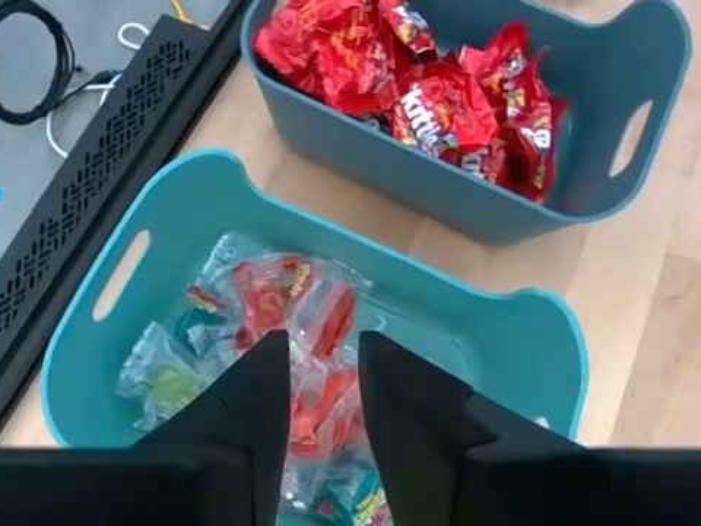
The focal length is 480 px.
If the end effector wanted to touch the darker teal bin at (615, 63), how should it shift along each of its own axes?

0.171 metres right / 0.073 metres up / 0.189 metres forward

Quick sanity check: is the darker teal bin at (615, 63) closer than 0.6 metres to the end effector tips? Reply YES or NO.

YES

